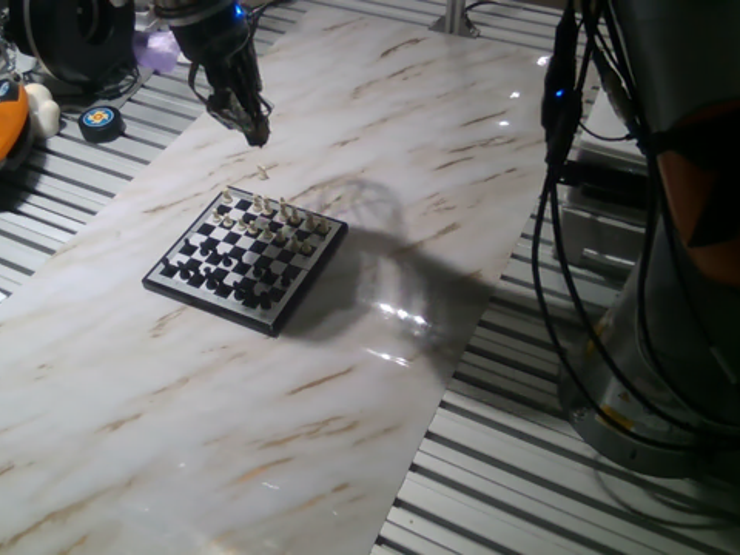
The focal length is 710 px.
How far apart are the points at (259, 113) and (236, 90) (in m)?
0.060
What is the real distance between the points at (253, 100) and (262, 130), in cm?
4.0
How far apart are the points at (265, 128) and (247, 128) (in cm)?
3.1
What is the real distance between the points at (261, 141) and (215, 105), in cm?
10.0
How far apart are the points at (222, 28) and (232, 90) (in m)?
0.070
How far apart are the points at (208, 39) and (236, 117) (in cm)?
8.7
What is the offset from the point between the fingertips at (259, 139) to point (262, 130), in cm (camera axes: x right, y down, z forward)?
0.4, -1.0, -0.3
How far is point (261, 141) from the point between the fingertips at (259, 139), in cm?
1.5
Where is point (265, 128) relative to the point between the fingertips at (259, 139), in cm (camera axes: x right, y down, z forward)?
0.8, -1.2, -0.6
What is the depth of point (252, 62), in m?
0.811
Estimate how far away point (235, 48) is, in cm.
72.3
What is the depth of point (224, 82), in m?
0.738
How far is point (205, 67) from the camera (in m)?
0.730
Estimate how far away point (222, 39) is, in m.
0.711
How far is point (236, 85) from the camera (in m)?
0.762
